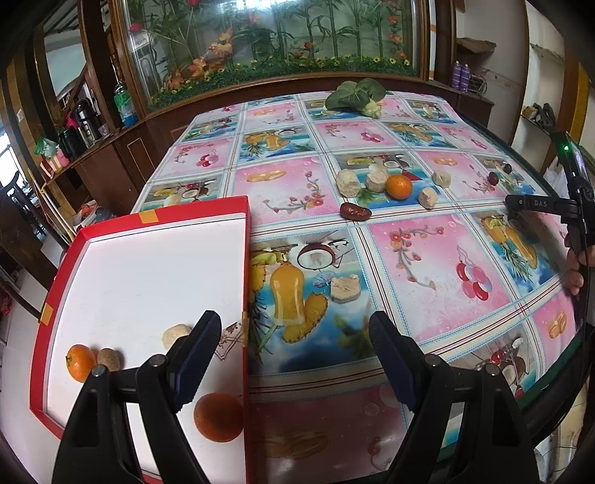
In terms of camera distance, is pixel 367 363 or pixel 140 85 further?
pixel 140 85

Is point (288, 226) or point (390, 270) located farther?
point (288, 226)

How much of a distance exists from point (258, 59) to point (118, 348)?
1.410 m

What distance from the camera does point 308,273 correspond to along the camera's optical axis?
0.193 metres

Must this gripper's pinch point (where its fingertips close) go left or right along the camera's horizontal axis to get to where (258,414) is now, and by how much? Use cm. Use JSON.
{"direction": "left", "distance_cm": 2.4}

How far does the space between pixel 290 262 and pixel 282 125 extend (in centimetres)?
34.1

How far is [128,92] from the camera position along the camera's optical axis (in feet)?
2.633

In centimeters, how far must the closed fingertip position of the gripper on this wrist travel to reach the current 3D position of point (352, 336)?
5.4

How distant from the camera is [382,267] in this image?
0.188 metres

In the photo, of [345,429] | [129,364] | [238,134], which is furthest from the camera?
[238,134]

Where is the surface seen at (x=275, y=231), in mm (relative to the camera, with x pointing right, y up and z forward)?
(-19, 20, 228)

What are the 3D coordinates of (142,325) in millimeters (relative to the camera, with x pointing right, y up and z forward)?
(-132, -64, 160)

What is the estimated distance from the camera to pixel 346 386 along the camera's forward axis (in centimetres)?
13.1

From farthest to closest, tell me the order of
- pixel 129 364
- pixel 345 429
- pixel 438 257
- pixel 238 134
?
1. pixel 238 134
2. pixel 438 257
3. pixel 129 364
4. pixel 345 429

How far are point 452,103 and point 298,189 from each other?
152.6 centimetres

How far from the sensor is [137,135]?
997mm

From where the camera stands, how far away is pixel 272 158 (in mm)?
323

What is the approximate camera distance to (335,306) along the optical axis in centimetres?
17.1

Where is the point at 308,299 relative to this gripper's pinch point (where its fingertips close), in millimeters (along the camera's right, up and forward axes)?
(10, -3, 47)

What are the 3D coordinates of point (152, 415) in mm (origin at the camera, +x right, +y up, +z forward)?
(-41, -47, 43)

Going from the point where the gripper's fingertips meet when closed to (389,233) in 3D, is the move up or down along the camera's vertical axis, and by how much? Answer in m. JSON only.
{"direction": "up", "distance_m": 0.052}

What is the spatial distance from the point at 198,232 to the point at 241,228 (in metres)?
0.048

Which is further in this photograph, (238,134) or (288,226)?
(238,134)

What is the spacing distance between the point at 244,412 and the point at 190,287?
117 mm

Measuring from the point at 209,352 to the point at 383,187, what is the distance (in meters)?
0.242

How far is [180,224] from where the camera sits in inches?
9.21

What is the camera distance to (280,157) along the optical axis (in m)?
0.323
